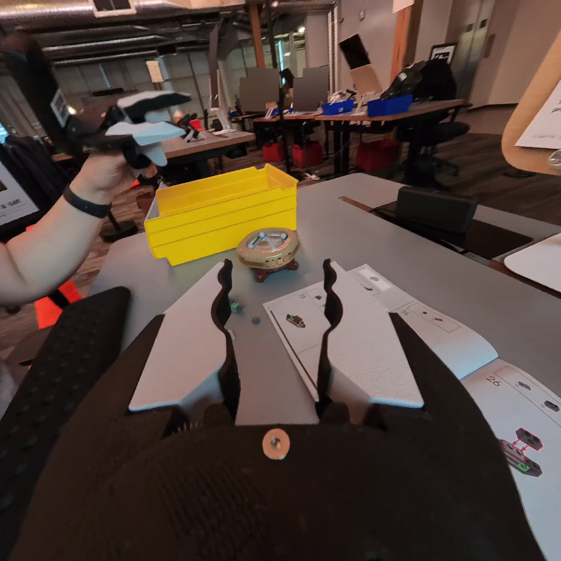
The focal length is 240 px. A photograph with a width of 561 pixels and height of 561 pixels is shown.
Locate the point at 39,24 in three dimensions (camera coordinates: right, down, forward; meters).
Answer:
(-4.035, -4.274, 3.933)

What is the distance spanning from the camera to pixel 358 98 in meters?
2.739

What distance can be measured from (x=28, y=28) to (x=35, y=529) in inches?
277.61

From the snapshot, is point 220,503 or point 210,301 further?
point 210,301

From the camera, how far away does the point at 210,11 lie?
4896 mm

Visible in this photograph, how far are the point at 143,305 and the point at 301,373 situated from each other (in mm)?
284

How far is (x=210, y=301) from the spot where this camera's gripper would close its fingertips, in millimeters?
66

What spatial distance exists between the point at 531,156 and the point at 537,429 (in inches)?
10.91

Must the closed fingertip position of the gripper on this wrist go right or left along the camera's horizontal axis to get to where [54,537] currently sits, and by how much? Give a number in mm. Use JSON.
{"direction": "left", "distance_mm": 38}

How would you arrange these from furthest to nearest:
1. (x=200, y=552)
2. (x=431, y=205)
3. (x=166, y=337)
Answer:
(x=431, y=205)
(x=166, y=337)
(x=200, y=552)

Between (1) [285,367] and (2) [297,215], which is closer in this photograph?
(1) [285,367]

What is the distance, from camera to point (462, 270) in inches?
13.01

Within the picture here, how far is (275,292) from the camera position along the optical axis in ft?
1.157

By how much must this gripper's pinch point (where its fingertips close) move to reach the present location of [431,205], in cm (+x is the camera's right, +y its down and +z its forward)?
(26.8, -11.9, 26.3)

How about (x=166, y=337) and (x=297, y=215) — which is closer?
(x=166, y=337)

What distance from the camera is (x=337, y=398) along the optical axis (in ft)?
0.237

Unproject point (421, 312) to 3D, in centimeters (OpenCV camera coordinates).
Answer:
(16.6, 3.8, 27.7)

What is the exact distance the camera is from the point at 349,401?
68 mm

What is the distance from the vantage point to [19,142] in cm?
222.7

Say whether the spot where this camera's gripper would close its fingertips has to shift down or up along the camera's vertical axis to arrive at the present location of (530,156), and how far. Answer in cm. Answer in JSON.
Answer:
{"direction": "up", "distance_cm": 12.5}

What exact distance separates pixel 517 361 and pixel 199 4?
691.7 centimetres

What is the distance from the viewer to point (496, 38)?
4937 millimetres

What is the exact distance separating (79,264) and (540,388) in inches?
24.49

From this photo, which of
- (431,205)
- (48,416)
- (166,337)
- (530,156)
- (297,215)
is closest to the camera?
(166,337)

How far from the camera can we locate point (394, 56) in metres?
2.704

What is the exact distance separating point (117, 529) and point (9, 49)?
0.426m

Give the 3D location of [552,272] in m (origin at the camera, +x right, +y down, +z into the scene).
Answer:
(0.343, -0.011, 0.297)
